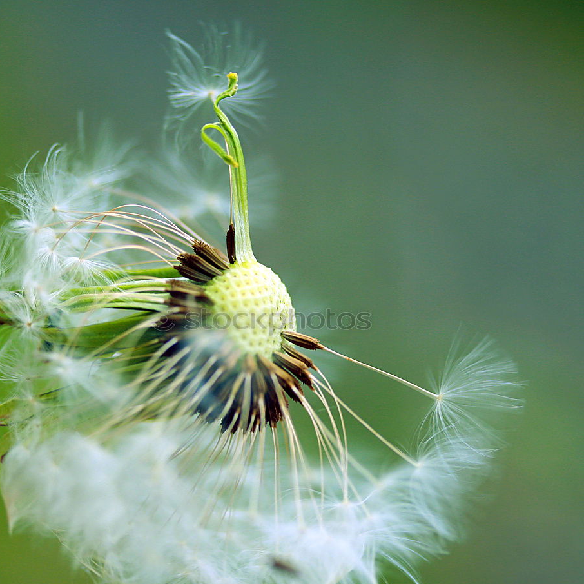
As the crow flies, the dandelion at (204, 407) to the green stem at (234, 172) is 1.8 cm.
